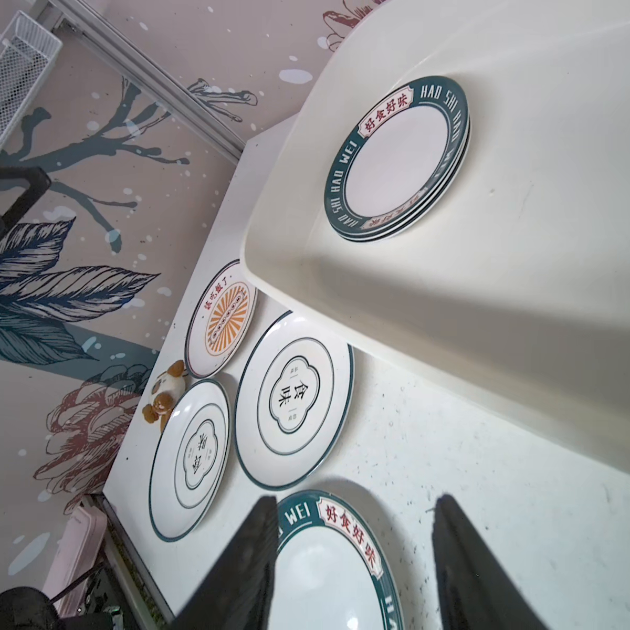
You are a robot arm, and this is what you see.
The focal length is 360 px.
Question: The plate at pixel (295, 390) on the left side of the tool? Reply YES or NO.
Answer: YES.

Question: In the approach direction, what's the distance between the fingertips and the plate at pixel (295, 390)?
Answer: The fingertips would draw even with the plate at pixel (295, 390) after a forward move of 0.243 m.

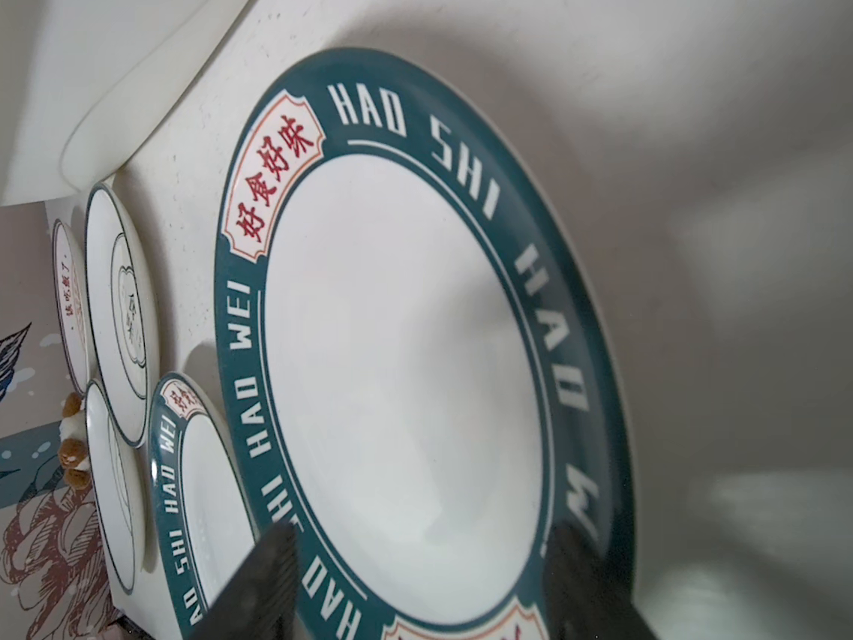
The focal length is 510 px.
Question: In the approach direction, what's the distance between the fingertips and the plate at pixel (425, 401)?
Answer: The fingertips would draw even with the plate at pixel (425, 401) after a forward move of 0.049 m.

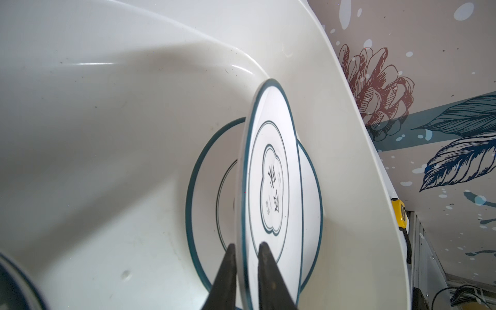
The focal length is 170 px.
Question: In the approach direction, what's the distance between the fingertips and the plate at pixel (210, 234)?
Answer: The fingertips would draw even with the plate at pixel (210, 234) after a forward move of 0.048 m.

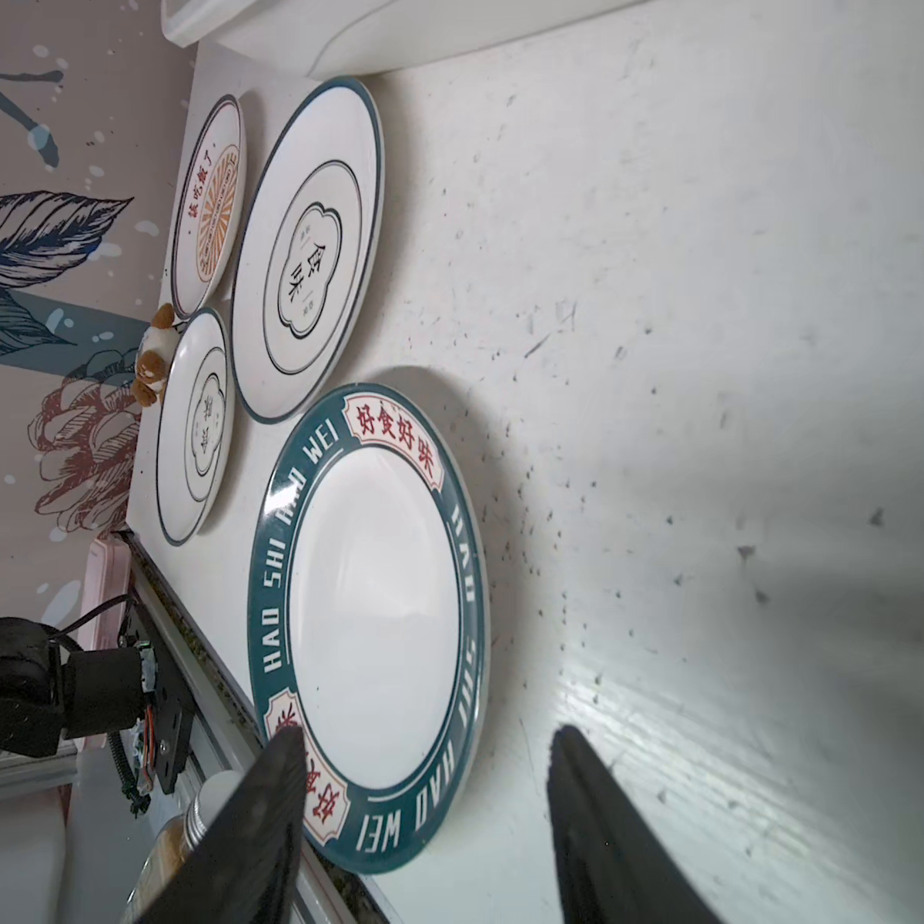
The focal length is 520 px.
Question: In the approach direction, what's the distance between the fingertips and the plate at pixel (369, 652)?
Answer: The fingertips would draw even with the plate at pixel (369, 652) after a forward move of 0.103 m.

